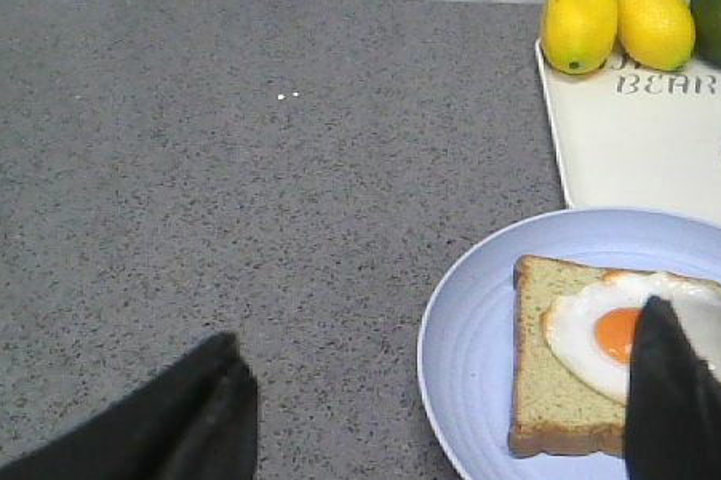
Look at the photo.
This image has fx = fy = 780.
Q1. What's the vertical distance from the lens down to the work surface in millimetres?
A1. 316

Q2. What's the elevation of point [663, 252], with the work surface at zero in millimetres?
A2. 17

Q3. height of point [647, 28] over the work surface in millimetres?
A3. 41

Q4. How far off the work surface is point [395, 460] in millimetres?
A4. 0

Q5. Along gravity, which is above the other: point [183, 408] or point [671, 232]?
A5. point [183, 408]

